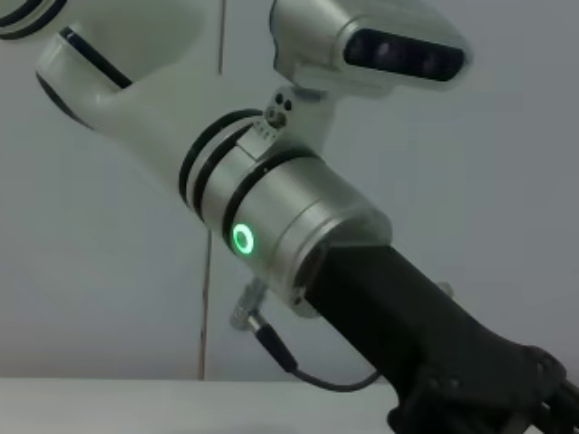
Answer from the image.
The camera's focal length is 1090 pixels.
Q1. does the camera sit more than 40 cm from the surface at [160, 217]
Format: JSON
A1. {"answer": true}

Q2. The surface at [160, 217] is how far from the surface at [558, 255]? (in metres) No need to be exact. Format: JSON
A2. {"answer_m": 0.30}

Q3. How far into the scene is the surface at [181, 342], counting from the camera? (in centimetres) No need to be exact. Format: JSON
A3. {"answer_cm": 80}

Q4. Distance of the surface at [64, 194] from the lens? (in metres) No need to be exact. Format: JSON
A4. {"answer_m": 0.76}

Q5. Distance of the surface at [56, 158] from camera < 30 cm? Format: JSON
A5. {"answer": false}

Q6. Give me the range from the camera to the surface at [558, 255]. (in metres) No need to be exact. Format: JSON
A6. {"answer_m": 0.82}

